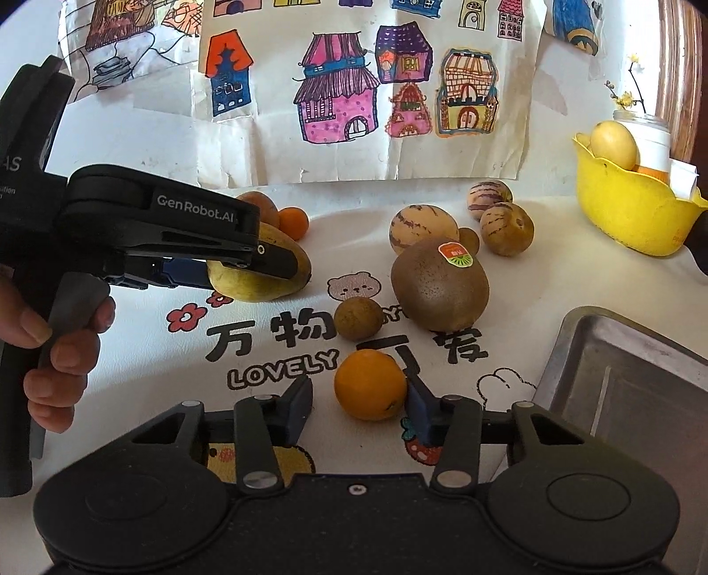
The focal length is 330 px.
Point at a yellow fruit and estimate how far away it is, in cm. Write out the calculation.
Location: (370, 382)
Endpoints: (370, 349), (370, 420)
Size in pixels = 420 − 349 = 71 px
True size ≈ 3.2 cm
Depth = focal length × true size / size in pixels = 330 × 3.2 / 71 = 14.9 cm
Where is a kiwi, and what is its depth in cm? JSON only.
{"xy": [441, 296], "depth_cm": 17.7}
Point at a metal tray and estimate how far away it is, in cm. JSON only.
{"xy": [615, 378], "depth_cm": 16.2}
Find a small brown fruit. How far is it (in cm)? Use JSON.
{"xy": [507, 226], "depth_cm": 24.9}
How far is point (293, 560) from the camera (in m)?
0.037
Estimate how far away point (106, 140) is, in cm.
21.8
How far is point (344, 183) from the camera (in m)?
0.316
